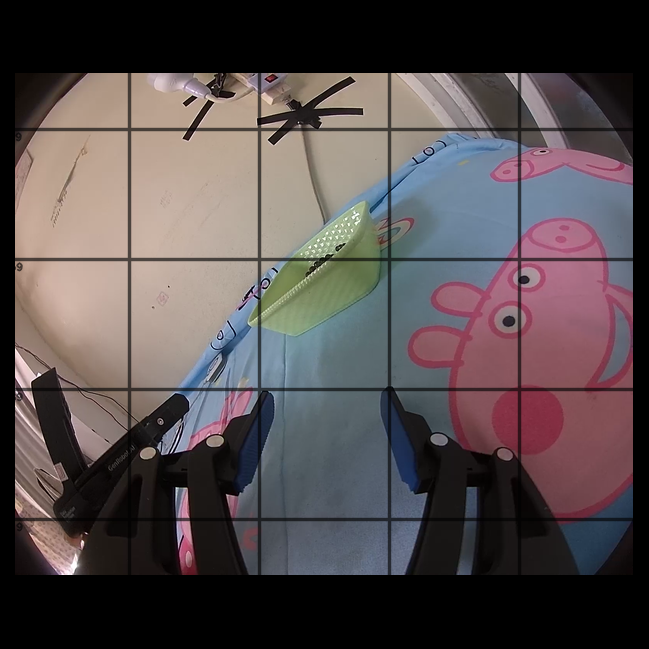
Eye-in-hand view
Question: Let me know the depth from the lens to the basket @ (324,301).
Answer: approximately 22.7 centimetres

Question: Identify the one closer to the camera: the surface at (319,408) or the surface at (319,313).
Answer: the surface at (319,408)

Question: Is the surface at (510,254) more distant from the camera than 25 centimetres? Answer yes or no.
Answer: no

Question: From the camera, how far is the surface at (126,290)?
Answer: approximately 42.9 centimetres

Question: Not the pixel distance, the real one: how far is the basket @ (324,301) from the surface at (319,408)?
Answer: approximately 10.3 centimetres

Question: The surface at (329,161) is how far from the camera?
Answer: approximately 36.8 centimetres

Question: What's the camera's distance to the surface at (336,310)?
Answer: approximately 23.9 centimetres

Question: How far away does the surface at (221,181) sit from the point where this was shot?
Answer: approximately 35.9 centimetres

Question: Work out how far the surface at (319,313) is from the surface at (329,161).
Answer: approximately 34.0 centimetres

